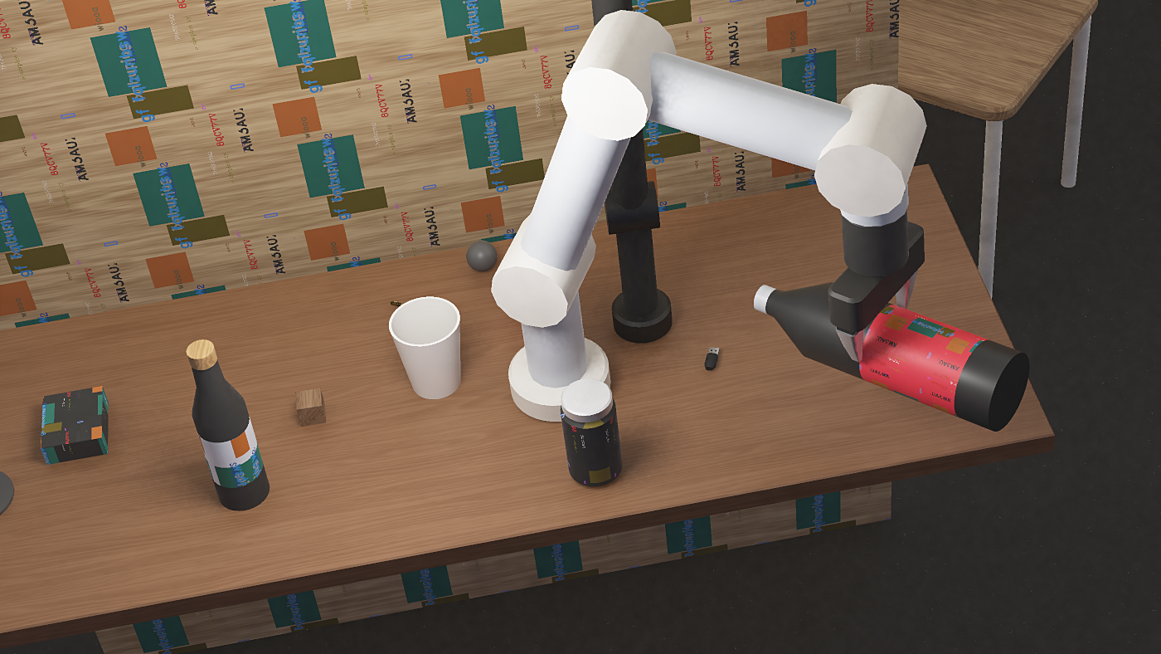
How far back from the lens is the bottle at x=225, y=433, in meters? 2.27 metres.
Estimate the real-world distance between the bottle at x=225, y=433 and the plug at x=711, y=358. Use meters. 0.58 metres.
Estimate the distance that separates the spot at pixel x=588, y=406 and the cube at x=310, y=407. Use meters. 0.37 metres.
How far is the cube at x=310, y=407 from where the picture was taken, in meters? 2.42 metres.
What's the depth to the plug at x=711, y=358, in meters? 2.45 metres.
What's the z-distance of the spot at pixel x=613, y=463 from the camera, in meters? 2.31 metres.
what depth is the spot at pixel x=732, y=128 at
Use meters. 2.04 metres.
